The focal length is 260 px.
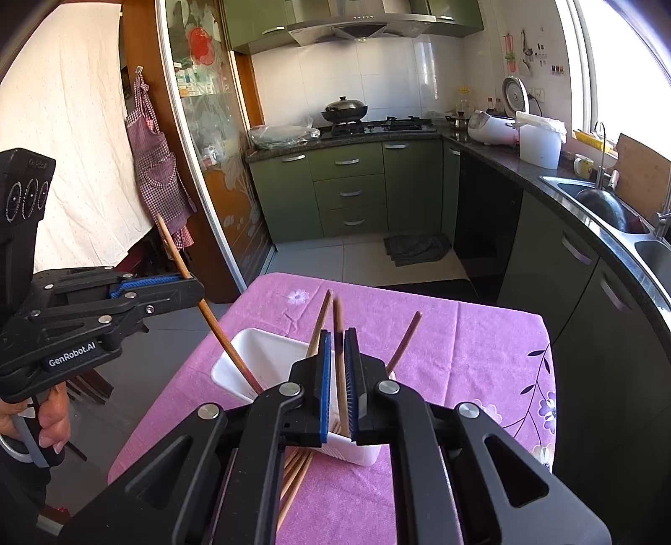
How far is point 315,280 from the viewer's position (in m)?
0.523

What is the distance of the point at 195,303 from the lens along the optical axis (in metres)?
0.148

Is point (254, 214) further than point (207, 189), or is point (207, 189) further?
point (254, 214)

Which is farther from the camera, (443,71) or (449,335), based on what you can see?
(443,71)

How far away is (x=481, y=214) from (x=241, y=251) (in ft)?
4.406

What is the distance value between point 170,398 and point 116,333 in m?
0.357

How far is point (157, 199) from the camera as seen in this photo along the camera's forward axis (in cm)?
101.2

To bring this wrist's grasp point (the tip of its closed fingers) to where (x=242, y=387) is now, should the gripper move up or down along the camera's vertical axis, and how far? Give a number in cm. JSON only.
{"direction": "down", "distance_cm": 6.5}

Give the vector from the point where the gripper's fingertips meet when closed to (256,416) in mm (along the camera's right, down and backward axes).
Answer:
(-24, 5, 63)

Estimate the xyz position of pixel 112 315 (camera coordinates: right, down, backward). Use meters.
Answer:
(-0.109, 0.019, -0.091)

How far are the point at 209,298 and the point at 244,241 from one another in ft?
1.594

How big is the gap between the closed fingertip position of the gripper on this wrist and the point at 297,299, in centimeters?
36.2

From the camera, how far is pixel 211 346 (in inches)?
16.58

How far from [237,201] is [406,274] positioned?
3.774ft

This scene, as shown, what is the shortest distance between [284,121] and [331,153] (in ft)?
2.260

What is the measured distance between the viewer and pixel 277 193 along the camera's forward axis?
5.505 ft

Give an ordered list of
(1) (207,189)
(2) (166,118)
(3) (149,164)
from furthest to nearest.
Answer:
(1) (207,189) → (3) (149,164) → (2) (166,118)

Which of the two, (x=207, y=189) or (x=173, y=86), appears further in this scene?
(x=207, y=189)

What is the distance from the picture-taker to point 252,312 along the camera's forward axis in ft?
1.559

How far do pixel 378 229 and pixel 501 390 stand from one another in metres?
1.650

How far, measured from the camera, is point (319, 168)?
1.559 meters

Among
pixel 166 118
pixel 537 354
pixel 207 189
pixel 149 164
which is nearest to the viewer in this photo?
pixel 537 354

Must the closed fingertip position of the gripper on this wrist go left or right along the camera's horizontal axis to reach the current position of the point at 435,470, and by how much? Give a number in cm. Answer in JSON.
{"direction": "right", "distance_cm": 2.3}

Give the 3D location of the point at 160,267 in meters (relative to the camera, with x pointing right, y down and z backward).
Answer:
(-1.602, -0.084, -2.006)

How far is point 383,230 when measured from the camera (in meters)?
1.847

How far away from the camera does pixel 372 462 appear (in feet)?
0.730

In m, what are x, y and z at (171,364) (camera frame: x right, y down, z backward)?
(-0.977, 0.532, -1.269)
